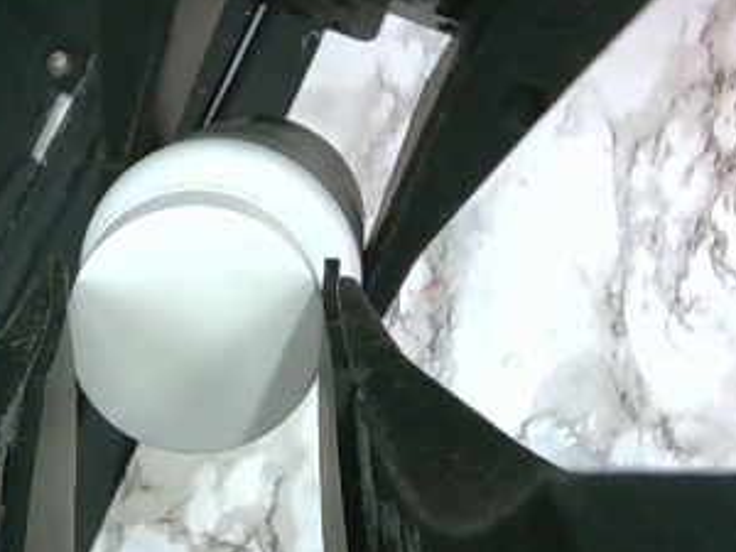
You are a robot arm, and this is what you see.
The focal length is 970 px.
How far from the surface at [82, 180] is the surface at [207, 531] (cm)? No need to be exact. Return JSON. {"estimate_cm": 17}
Is the surface at [722, 261] nearer than 20 cm to the camera or not? Return JSON. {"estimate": false}
Relative to the camera, is the surface at [597, 383] farther off than the surface at [111, 69]? Return JSON. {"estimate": true}
What's the camera's distance to the surface at [207, 531] (cm)? No need to be exact. Return JSON. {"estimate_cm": 40}
How far does the camera sit from the surface at [82, 180] (cm)? No need to be exact. Return JSON. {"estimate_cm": 43}
distance from camera to the surface at [590, 381] (cm)? No need to be exact. Return JSON. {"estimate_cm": 43}
